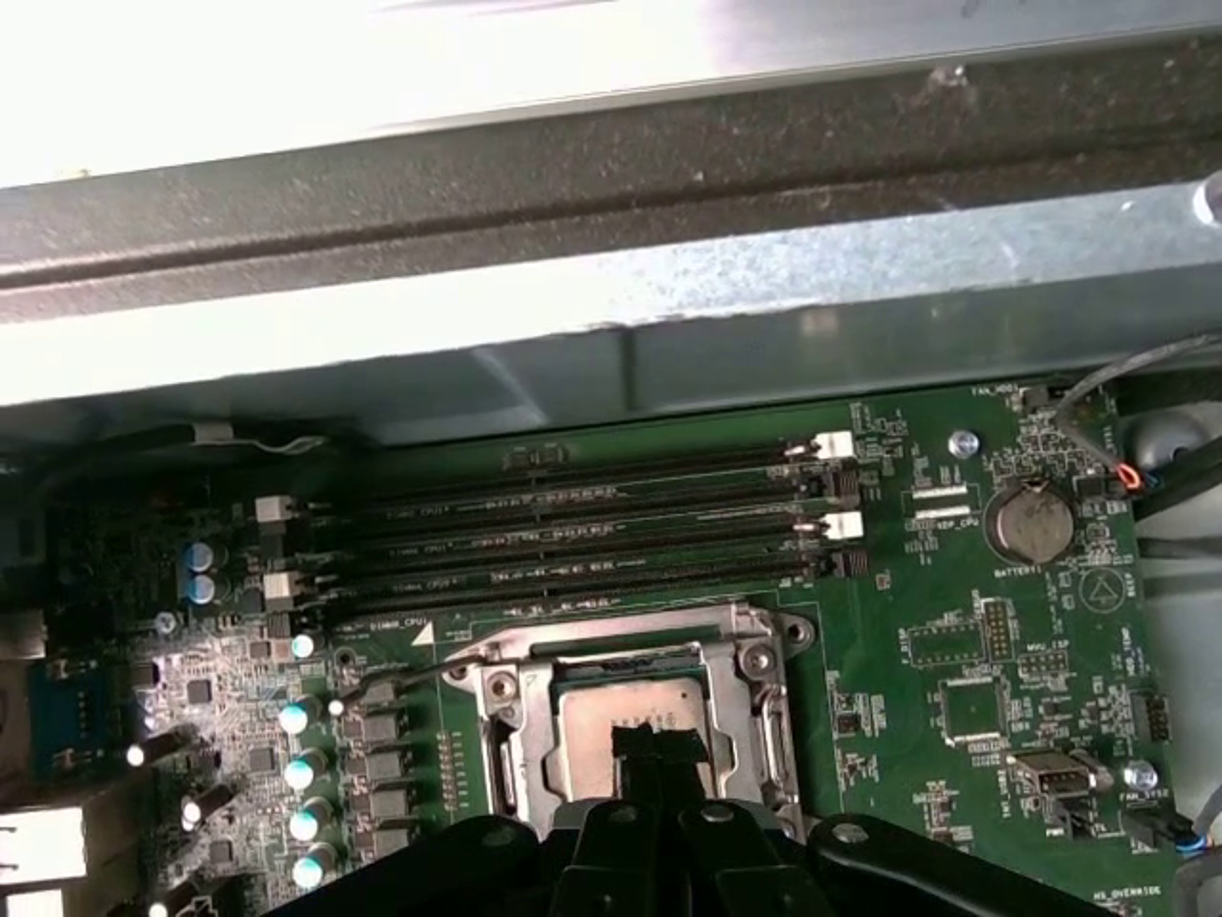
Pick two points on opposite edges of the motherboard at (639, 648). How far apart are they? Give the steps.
Actual span ≈ 29.3 cm
Endpoints: (54, 648), (1148, 648)
Apparent span = 1148 - 54 = 1094 px
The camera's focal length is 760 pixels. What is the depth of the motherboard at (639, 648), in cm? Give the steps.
Distance from the camera = focal length * actual span / apparent span = 760 * 29.3 / 1094 = 20.4 cm
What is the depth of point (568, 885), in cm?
8.6
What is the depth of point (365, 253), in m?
0.064
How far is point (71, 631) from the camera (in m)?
0.199
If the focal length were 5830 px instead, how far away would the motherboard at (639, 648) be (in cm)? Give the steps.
Distance from the camera = focal length * actual span / apparent span = 5830 * 29.3 / 1094 = 156.1 cm
